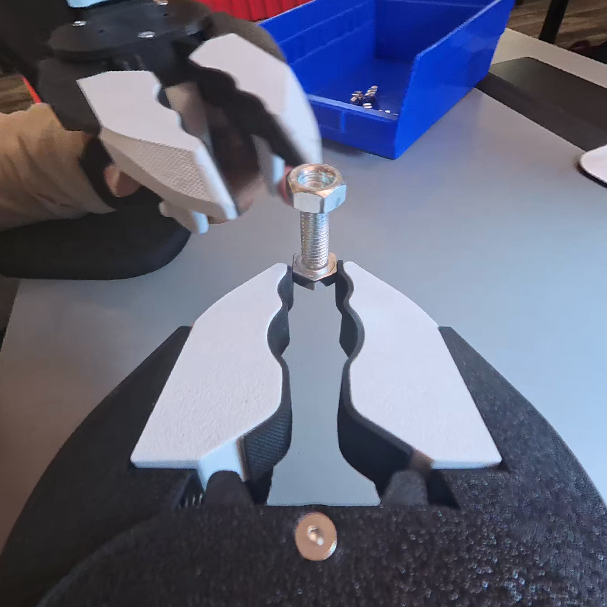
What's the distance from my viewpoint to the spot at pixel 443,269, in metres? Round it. 0.27
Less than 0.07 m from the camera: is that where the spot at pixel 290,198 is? no
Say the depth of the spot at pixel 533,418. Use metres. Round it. 0.07
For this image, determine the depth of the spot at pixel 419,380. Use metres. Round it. 0.08
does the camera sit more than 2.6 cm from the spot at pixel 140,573 yes
